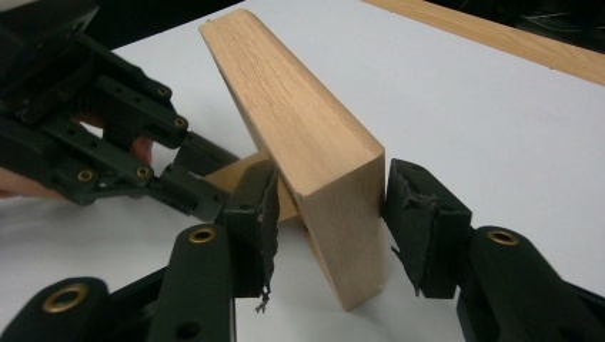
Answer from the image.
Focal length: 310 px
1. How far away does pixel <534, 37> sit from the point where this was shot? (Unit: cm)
36.9
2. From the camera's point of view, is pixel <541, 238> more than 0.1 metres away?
Yes.
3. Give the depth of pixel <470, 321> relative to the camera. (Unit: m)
0.066
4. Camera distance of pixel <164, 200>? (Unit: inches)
6.1
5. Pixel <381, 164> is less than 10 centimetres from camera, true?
Yes.
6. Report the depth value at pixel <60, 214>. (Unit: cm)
23.9
